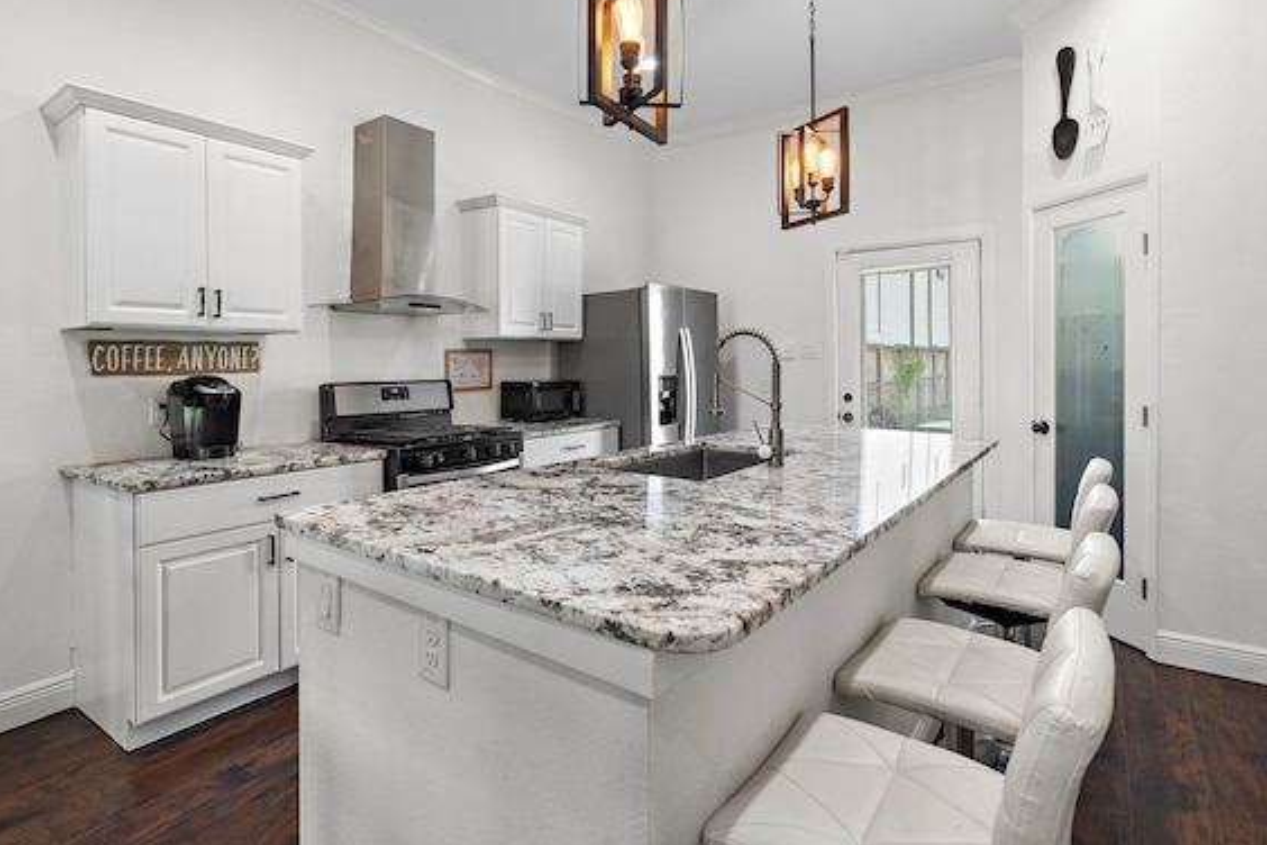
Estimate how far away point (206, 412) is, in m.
2.617
